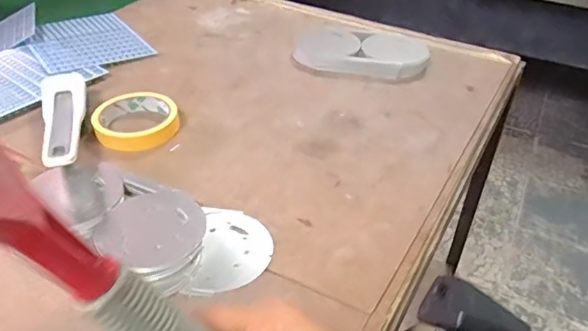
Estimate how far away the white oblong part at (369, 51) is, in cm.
73.3
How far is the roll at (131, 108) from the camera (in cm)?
57.6
